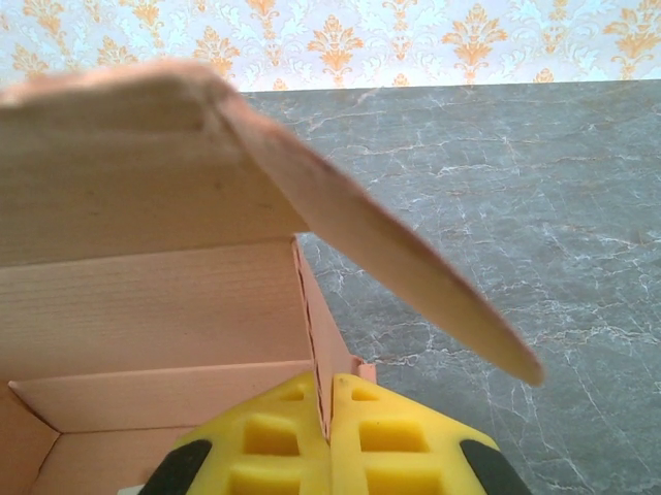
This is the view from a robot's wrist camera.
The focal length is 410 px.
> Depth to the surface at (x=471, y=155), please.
around 30.9 cm
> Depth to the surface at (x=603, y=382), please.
around 17.0 cm
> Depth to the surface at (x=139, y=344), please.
around 11.0 cm
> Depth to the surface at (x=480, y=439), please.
around 6.5 cm
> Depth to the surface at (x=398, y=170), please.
around 30.6 cm
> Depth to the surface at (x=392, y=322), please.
around 20.7 cm
